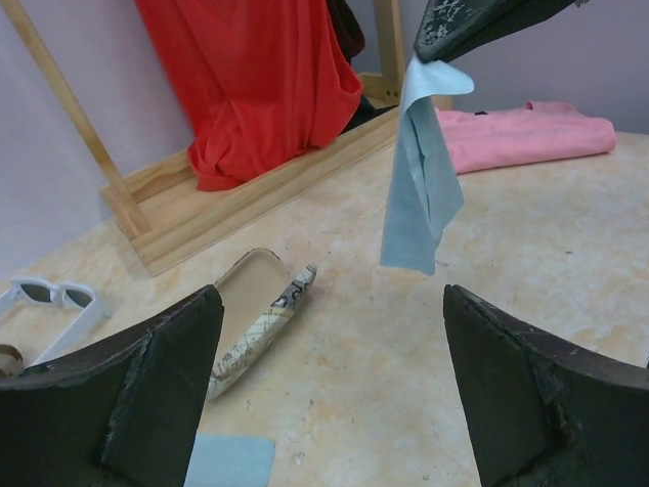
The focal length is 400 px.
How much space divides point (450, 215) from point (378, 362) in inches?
5.82

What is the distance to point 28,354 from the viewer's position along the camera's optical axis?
17.08 inches

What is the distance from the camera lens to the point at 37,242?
604 millimetres

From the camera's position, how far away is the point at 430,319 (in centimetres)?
36.0

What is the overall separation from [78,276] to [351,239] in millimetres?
373

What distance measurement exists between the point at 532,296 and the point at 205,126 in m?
0.561

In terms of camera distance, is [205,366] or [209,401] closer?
[205,366]

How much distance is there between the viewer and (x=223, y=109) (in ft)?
2.134

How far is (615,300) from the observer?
335mm

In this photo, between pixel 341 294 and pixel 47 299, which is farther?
pixel 47 299

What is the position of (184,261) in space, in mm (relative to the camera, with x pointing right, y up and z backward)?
(-179, -23, -515)

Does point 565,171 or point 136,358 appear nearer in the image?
point 136,358

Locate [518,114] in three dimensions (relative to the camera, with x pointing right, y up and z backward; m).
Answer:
(0.300, 0.200, -0.610)

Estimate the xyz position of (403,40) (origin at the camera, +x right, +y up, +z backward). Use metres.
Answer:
(0.154, 0.394, -0.769)

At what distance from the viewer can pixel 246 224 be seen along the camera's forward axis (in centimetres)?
55.0

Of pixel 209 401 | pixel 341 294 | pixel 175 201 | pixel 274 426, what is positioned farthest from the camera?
pixel 175 201

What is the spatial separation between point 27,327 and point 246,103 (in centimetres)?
42.2

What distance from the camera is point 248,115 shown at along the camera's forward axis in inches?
24.63

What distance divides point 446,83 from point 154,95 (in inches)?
24.01

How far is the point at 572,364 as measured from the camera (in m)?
0.075

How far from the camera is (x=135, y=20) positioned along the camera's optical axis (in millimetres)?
608

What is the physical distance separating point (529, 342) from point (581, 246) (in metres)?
0.370

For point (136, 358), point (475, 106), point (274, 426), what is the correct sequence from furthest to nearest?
1. point (475, 106)
2. point (274, 426)
3. point (136, 358)
